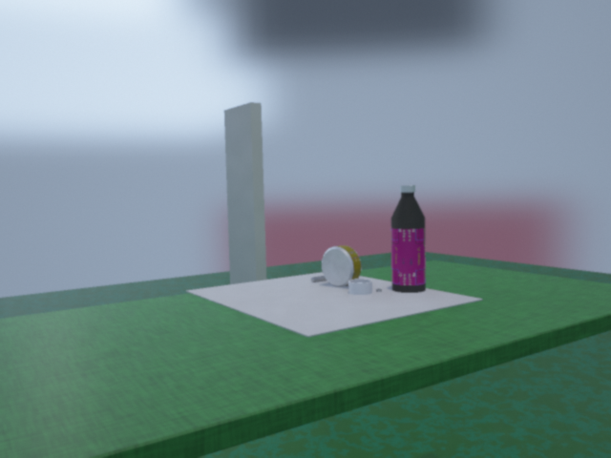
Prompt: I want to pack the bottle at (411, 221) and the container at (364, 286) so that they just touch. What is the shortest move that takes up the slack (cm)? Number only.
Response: 4

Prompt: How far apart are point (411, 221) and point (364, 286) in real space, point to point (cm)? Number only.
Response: 15

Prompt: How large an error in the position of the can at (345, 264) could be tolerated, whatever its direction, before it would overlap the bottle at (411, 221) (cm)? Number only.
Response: 6

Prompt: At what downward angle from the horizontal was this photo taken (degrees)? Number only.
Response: 5

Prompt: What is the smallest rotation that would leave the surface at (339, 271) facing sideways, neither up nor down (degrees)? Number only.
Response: 0

